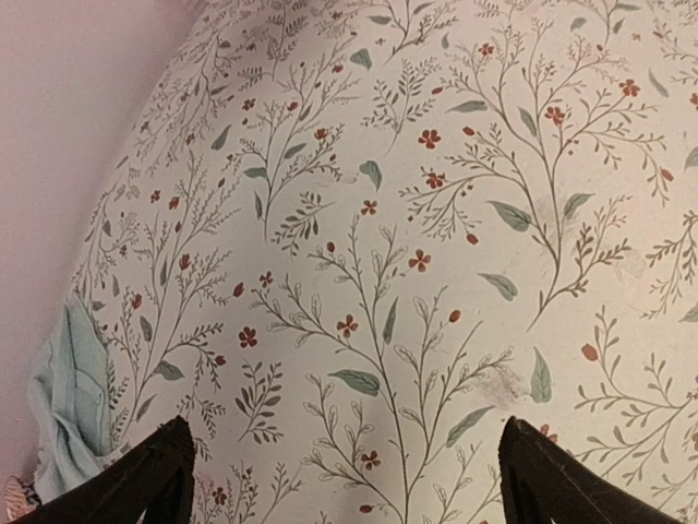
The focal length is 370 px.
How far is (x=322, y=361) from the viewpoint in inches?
9.30

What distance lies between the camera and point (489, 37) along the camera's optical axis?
0.268m

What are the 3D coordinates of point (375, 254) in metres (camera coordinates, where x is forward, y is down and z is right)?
(0.246, -0.001, 0.020)

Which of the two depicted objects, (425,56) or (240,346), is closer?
(240,346)

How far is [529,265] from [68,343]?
46.3cm

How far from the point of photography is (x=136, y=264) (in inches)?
13.60

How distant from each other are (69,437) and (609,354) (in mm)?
455

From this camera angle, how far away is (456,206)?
0.768 ft

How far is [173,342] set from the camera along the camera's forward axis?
0.292 meters

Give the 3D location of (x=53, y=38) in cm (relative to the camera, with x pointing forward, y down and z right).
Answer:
(32.6, -28.7, -38.4)

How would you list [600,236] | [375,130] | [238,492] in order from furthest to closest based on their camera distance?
[375,130]
[238,492]
[600,236]

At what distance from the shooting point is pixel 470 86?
0.850ft

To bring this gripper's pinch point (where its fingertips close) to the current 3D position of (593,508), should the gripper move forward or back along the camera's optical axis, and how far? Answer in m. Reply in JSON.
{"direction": "back", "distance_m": 0.045}

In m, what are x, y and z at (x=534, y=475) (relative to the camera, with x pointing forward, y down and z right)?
(0.071, 0.053, 0.046)

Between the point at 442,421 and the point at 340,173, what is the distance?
189 mm

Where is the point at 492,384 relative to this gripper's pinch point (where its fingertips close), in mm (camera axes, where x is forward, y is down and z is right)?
(98, 21, 83)

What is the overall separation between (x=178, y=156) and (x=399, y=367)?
322 mm

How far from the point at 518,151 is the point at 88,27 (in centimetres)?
55.5

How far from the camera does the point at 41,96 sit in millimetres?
337

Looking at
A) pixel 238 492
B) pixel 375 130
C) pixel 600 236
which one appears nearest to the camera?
pixel 600 236

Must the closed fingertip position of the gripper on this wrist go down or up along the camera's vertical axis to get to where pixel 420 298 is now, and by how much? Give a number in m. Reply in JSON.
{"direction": "up", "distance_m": 0.026}

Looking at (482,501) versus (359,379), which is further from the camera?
(359,379)

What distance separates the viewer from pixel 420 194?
9.71 inches

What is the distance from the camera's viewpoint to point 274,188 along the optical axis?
0.300m

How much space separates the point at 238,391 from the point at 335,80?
0.908 ft

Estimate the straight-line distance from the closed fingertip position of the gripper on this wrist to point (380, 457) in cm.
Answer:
13.0
